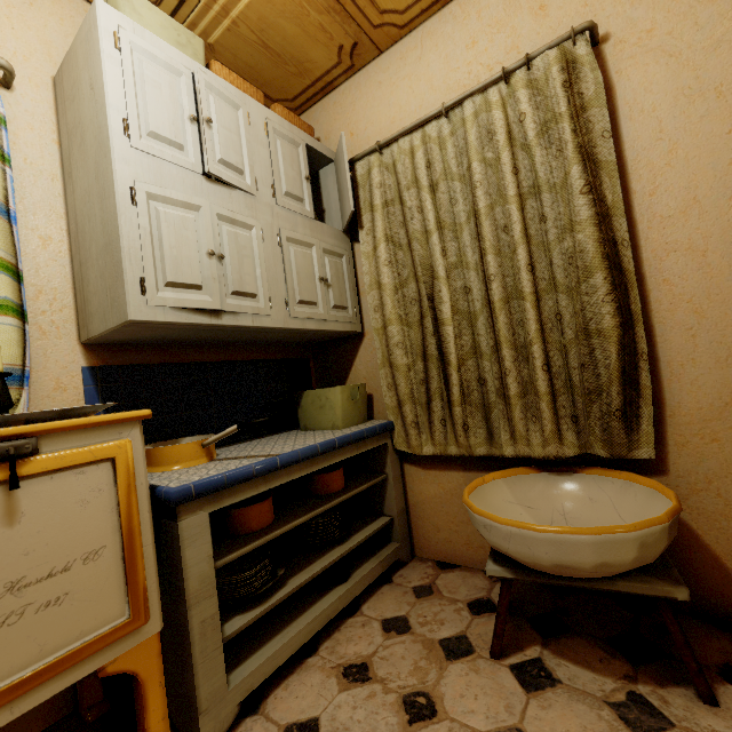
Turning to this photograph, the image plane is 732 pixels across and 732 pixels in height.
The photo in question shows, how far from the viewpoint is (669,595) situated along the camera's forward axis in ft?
3.55

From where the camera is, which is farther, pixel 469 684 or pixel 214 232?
pixel 214 232

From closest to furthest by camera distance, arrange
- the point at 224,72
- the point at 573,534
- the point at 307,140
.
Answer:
1. the point at 573,534
2. the point at 224,72
3. the point at 307,140

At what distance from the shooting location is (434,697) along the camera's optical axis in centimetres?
120

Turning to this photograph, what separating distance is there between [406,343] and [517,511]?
98 cm

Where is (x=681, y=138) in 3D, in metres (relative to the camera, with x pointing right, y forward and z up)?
(1.19, 1.38, 0.86)

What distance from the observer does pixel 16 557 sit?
2.67 feet

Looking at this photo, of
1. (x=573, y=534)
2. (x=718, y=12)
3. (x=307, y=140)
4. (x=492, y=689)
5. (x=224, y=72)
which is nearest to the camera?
(x=573, y=534)

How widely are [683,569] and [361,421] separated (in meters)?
1.52

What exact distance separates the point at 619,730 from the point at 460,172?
7.10 feet

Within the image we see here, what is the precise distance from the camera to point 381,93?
2139mm

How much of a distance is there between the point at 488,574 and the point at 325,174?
90.1 inches

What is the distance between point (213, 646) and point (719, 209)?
2.29 metres

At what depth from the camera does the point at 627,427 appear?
144 centimetres

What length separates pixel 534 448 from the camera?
1.64 metres

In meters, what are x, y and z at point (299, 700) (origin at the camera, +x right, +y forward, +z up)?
(-0.23, 1.26, -1.15)

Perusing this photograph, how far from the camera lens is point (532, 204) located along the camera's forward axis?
1.62 metres

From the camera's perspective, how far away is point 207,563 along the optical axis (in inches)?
45.8

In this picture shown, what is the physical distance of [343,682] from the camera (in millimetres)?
1310

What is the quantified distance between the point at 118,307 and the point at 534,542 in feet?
5.10

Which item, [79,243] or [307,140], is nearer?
[79,243]

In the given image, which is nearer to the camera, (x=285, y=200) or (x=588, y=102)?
(x=588, y=102)

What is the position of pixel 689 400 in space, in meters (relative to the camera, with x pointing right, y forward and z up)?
(1.24, 1.40, -0.13)
